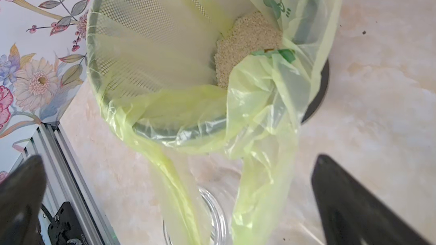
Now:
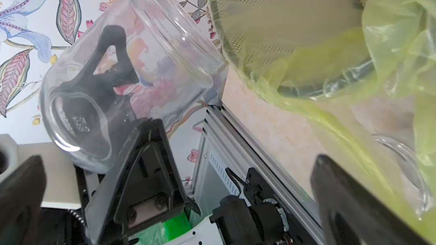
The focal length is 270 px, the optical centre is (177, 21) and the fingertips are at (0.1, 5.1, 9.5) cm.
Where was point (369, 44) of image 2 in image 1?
[228, 104]
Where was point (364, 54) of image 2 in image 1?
[221, 112]
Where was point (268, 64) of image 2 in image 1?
[129, 97]
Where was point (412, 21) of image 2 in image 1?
[264, 95]
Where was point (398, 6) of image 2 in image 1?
[258, 79]
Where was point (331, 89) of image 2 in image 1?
[183, 138]
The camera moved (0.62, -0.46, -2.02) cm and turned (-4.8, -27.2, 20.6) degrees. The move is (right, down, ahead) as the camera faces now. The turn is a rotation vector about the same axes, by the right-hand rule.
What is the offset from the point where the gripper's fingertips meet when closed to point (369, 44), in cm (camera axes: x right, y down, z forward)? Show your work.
In image 1: (228, 104)
Lens distortion: small
Corrected for the turn = (228, 104) rotated by (4.8, 27.2, -20.6) degrees = (413, 43)
Disparity in x = 413 - 369 = 44 px
Pixels from centre = 413 - 177 = 236 px
Depth = (focal length * move right - pixels from centre * move ahead) / disparity = (270 * 0.62 - 236 * (-2.02)) / 44 = (167.4 - (-476.72)) / 44 = 644.12 / 44 = 14.6 cm
Right of the camera = (x - centre x) * depth / focal length = (369 - 177) * 14.6 / 270 = 10.4 cm
Down from the camera = (y - centre y) * depth / focal length = (44 - 21) * 14.6 / 270 = 1.2 cm
Offset = (right, down, depth) - fingertips = (10.4, 1.2, 14.6) - (0.1, 5.1, 9.5) = (10.3, -3.9, 5.1) cm
Between the fingers? no
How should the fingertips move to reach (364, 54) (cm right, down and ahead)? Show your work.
In image 1: (221, 112)
Lens distortion: small, but non-square pixels can throw off triangulation
Estimated depth ~ 16.5 cm
Right of the camera = (x - centre x) * depth / focal length = (364 - 177) * 16.5 / 270 = 11.4 cm
Down from the camera = (y - centre y) * depth / focal length = (54 - 21) * 16.5 / 270 = 2.0 cm
Offset = (right, down, depth) - fingertips = (11.4, 2.0, 16.5) - (0.1, 5.1, 9.5) = (11.3, -3.1, 7.0) cm
Between the fingers? no
